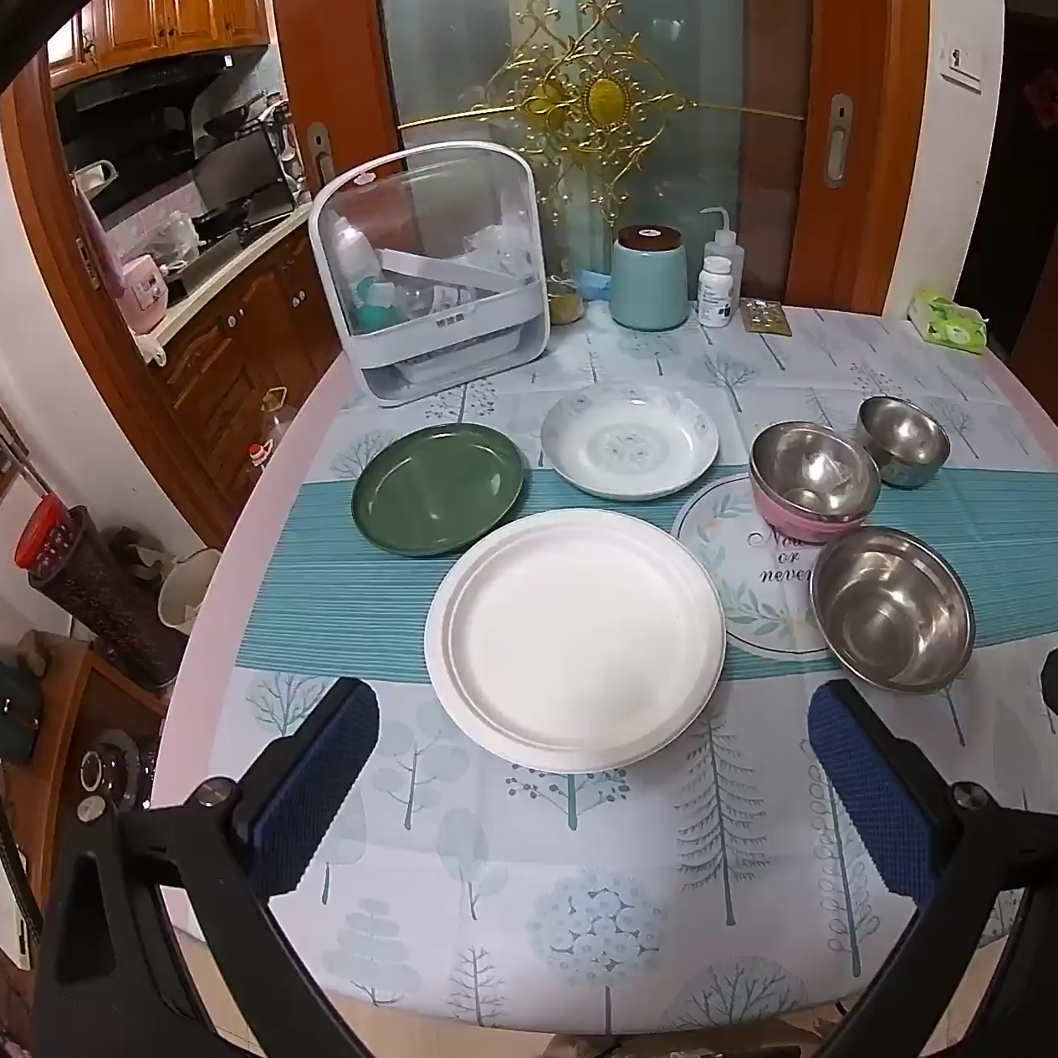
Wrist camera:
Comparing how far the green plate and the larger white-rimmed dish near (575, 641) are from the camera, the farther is the green plate.
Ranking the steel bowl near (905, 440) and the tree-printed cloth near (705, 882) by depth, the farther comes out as the steel bowl.
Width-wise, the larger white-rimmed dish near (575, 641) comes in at 22.3cm.
